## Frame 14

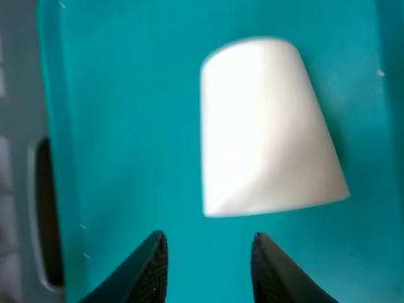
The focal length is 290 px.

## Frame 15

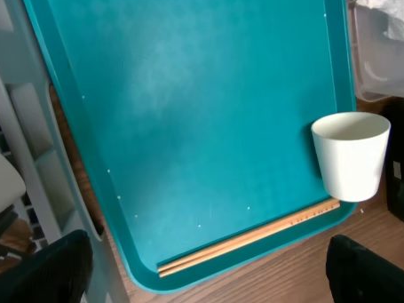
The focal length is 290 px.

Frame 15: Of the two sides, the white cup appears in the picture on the right.
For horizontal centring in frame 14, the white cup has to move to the left.
